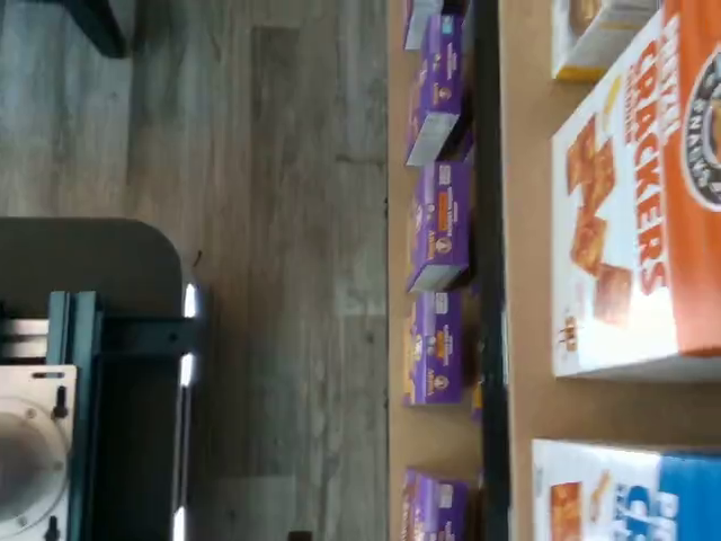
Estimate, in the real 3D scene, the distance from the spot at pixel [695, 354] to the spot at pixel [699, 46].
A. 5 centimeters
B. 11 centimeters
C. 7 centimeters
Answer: B.
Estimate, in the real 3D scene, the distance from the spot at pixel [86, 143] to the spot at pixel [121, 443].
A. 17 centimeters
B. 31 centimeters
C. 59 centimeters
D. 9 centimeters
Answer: C.
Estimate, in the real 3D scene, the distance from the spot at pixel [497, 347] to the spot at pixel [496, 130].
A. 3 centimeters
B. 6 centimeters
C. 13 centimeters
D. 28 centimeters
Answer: C.
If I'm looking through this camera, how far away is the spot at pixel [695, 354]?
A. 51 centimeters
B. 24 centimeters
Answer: B.
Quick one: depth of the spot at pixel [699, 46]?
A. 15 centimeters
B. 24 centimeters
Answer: B.
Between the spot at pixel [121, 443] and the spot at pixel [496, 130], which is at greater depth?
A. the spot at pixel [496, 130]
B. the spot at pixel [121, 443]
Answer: B.
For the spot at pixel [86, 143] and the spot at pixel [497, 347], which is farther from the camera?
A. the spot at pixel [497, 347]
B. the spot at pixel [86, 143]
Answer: B.
